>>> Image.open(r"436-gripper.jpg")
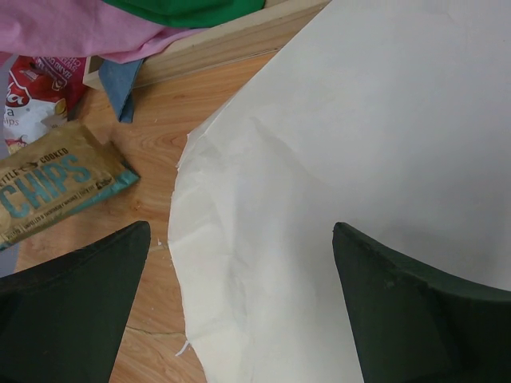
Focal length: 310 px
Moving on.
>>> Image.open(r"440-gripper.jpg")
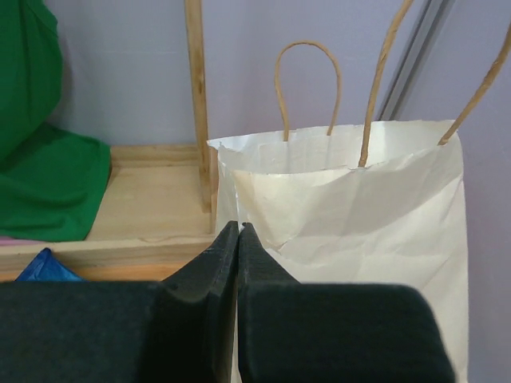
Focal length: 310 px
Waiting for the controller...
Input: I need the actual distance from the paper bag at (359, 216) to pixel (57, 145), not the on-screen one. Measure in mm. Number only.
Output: 541
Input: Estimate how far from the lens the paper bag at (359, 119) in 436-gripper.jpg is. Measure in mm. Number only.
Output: 182
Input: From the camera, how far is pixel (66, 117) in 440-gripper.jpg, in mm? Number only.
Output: 562
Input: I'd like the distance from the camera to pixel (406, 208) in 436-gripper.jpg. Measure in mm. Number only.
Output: 157
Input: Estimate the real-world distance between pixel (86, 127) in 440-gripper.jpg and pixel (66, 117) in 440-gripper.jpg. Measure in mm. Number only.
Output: 36
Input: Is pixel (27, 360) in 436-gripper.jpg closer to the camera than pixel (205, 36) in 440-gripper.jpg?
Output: Yes.
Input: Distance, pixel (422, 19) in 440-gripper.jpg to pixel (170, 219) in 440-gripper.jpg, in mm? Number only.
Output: 518
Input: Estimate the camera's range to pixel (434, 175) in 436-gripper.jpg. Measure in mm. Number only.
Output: 151
